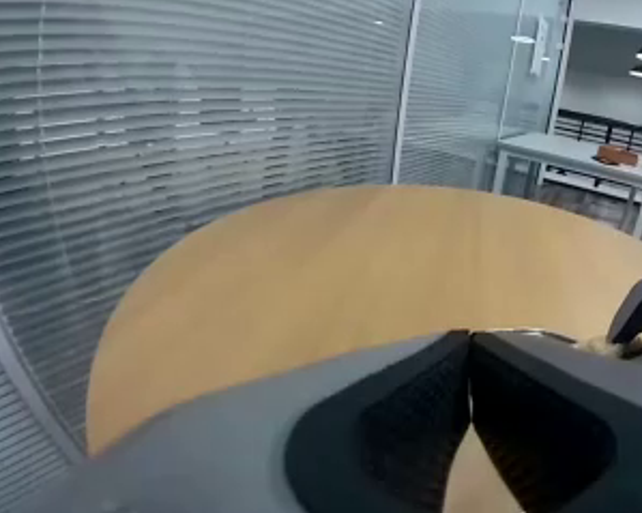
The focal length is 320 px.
* **distance from camera to pixel column 209, row 179:** 73.7 centimetres
* **real distance pixel column 209, row 179 to pixel column 544, row 181:** 419.9 centimetres
* **depth to pixel column 417, row 5:** 84.3 centimetres
* **pixel column 632, row 340 or pixel column 383, row 127 farther away:** pixel column 383, row 127
